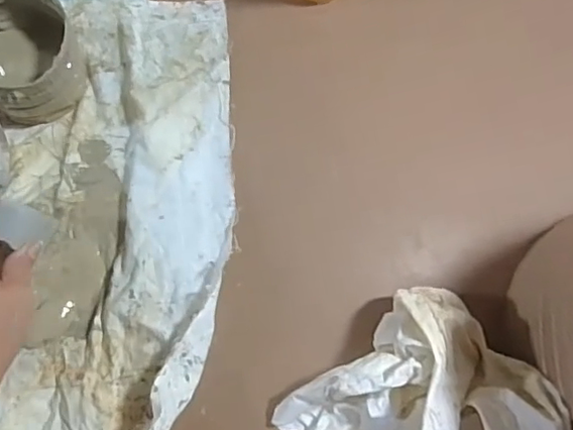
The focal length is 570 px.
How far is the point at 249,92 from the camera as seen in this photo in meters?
0.479

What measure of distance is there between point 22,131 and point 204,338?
0.237m

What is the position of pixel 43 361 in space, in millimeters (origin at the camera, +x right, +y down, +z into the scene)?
(-187, 112, 416)

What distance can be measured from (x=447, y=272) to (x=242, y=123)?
0.198m

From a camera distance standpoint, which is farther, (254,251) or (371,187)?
(371,187)

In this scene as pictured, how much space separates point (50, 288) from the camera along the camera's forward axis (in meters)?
0.430

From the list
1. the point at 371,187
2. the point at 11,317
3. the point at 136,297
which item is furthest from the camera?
the point at 371,187

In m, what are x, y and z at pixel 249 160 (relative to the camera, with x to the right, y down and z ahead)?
(-0.033, -0.045, 0.464)

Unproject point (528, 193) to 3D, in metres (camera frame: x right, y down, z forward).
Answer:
(0.187, -0.019, 0.494)

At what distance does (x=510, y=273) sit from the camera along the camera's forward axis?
47.2 centimetres

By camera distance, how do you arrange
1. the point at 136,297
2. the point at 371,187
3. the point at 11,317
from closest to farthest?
the point at 11,317 < the point at 136,297 < the point at 371,187

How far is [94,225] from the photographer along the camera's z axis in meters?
0.449

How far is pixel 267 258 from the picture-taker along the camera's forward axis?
1.459ft

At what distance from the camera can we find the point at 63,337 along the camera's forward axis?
1.388 feet

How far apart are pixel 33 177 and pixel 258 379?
24.2cm

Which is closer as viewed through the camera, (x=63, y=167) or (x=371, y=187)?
(x=63, y=167)

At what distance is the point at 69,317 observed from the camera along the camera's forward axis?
0.428 metres

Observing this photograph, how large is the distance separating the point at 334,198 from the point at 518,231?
142 millimetres

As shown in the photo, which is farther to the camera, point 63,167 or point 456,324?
point 63,167

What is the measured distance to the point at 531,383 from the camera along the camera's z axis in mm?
397

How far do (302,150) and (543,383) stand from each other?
0.234m

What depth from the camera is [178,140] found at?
1.499 feet

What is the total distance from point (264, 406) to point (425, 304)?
13.4 centimetres
